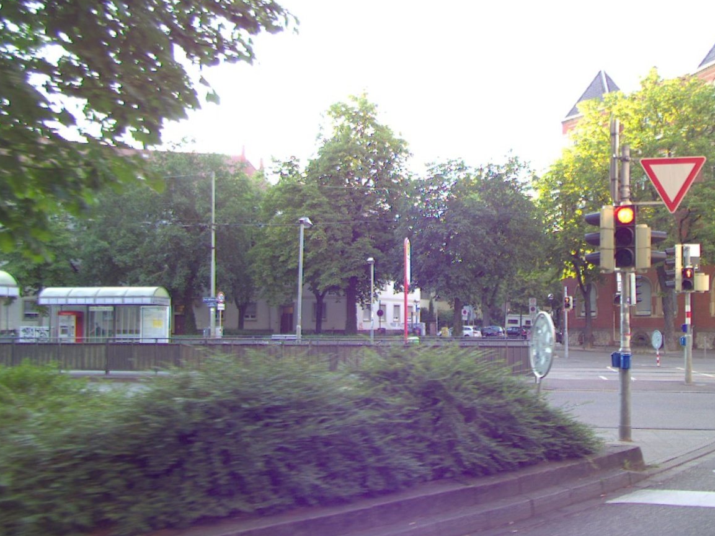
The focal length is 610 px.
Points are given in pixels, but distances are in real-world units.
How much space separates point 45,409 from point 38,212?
1862 millimetres

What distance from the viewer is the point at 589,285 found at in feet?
145

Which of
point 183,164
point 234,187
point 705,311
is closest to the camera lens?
point 705,311

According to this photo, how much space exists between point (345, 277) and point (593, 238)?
3328cm

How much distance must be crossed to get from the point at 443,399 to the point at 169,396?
2332mm

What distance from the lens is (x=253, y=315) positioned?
194 ft

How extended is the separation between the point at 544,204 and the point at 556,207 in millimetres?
2756

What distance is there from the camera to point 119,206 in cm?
4446

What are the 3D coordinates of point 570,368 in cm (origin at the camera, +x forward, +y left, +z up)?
(1829, -662, -300)

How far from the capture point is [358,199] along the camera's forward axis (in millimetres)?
37690

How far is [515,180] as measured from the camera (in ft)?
104

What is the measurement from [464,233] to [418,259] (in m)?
2.80

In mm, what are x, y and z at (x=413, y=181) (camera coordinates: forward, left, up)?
(31302, -2898, 4192)

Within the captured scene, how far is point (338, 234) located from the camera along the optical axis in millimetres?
43798

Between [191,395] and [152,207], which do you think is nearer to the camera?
[191,395]

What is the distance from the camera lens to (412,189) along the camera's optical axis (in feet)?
106

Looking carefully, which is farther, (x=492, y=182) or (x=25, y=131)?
(x=492, y=182)

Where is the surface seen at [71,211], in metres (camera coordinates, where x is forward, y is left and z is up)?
(6.24, 2.74, 0.51)

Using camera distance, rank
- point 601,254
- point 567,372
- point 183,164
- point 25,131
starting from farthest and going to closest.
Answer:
point 183,164 → point 567,372 → point 601,254 → point 25,131

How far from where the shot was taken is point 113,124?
17.4 ft

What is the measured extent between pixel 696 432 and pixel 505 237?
2513cm

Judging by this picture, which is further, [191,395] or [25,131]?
[25,131]

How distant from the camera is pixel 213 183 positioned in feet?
138
